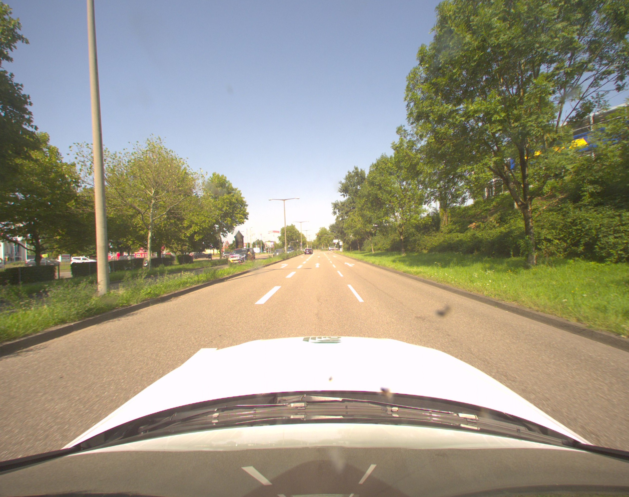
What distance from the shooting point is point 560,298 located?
202 inches

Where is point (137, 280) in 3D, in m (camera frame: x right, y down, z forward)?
(-4.89, 0.90, 6.36)

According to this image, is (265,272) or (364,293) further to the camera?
(265,272)

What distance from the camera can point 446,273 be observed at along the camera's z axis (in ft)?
30.7

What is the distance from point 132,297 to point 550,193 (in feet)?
90.7

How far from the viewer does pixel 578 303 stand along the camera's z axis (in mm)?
4644

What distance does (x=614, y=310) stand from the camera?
13.3ft

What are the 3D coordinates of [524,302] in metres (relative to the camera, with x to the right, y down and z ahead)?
(4.59, 1.23, 5.26)

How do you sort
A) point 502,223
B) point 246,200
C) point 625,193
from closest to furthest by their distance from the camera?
point 625,193 < point 502,223 < point 246,200

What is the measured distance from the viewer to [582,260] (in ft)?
30.1

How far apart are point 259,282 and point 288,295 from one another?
11.5 ft

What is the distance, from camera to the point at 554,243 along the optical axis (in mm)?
11124

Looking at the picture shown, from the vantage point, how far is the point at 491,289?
22.1 ft

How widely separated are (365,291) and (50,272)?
2606 cm

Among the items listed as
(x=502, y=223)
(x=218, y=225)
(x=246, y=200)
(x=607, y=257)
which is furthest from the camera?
(x=246, y=200)

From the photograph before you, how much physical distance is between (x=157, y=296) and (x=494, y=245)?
57.4 feet

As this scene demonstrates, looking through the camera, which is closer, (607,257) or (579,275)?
(579,275)

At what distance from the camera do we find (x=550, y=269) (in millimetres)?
8415

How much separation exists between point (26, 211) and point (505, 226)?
123 ft

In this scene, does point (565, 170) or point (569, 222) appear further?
point (569, 222)

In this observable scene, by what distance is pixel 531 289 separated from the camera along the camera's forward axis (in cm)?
582

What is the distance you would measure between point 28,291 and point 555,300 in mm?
11641

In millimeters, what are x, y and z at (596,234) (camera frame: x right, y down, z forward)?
(10887, -499, 9224)
